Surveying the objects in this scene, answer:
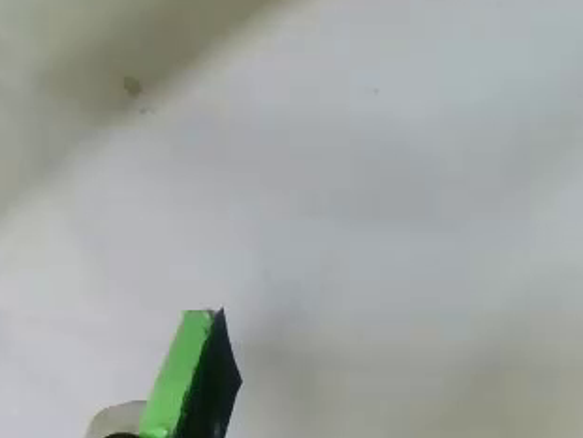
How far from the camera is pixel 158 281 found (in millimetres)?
269

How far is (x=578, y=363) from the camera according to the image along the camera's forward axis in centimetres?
22.3

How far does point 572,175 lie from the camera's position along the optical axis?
0.222m

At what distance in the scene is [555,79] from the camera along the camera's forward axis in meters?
0.222

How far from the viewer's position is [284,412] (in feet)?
0.838

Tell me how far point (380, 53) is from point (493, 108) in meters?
0.045

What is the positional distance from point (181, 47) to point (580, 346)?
188 millimetres

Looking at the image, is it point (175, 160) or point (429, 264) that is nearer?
point (429, 264)

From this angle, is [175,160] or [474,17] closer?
[474,17]

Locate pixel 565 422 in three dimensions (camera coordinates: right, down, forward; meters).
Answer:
(0.095, 0.076, 0.225)

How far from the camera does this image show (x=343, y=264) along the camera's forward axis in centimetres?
24.7

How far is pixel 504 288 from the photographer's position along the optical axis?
23.0 cm

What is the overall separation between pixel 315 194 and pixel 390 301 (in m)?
0.047

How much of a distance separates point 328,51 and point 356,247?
0.072 meters

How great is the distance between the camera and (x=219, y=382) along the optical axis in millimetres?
137

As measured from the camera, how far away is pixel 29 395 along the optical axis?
29.2cm

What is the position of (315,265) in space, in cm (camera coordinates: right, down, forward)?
(0.8, 1.7, 25.0)

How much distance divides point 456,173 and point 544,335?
66 millimetres

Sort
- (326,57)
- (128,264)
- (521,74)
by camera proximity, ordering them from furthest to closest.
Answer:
(128,264) > (326,57) > (521,74)

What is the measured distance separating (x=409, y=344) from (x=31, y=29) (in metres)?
0.210

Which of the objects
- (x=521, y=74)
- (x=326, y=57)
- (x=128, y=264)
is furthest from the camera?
(x=128, y=264)

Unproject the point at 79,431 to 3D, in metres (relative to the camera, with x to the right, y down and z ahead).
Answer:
(-0.095, 0.094, 0.284)
